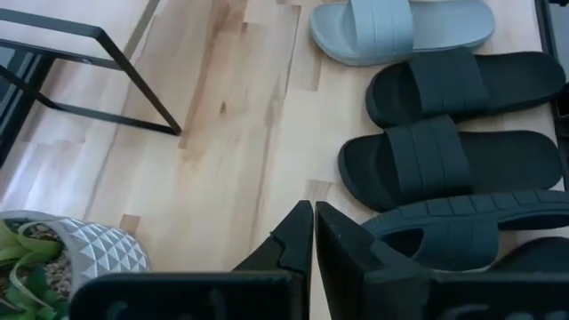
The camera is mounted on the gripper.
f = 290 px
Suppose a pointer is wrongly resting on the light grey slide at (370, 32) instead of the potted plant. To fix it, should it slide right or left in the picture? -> left
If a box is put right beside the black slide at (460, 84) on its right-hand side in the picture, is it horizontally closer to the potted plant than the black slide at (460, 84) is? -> no
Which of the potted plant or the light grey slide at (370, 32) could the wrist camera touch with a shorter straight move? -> the potted plant
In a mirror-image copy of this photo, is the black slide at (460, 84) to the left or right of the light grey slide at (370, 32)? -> left
